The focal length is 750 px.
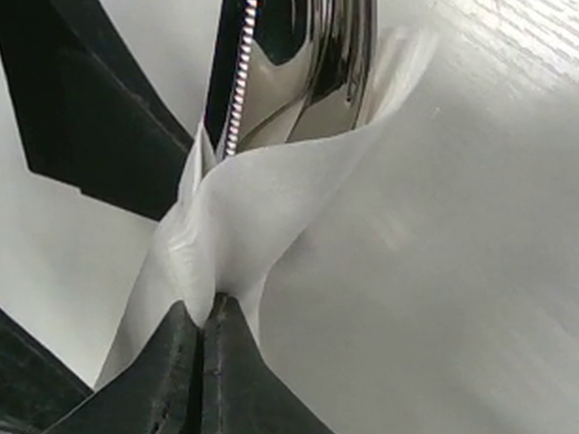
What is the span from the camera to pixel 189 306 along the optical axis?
0.443 feet

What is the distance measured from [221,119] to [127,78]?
0.07 metres

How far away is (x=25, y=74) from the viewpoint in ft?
0.67

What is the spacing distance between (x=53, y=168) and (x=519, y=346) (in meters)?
0.14

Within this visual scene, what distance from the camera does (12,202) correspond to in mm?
321

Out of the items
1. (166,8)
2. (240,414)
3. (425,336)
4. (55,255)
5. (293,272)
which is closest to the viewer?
(240,414)

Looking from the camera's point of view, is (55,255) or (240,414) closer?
(240,414)

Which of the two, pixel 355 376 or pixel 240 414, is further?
pixel 355 376

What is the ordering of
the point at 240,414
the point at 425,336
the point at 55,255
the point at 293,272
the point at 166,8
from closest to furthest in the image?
the point at 240,414, the point at 425,336, the point at 293,272, the point at 166,8, the point at 55,255

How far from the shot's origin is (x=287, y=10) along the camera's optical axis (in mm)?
129

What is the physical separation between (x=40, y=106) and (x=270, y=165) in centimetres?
10.7

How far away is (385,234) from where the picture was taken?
21.0 centimetres

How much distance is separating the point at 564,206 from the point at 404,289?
47mm

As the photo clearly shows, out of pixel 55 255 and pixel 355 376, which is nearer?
pixel 355 376

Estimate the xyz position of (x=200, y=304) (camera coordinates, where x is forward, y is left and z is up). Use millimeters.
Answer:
(134, 16, -16)

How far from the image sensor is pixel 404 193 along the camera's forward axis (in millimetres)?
208

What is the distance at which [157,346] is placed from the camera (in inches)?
4.42

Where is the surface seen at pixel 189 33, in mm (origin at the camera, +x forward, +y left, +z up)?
(265, 36, 66)

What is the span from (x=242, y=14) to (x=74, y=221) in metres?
0.19

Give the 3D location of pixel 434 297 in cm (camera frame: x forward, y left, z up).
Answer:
(19.9, -3.8, -2.1)

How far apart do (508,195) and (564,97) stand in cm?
2.7

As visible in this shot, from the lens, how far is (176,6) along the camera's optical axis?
0.27m

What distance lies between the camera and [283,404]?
0.09 metres
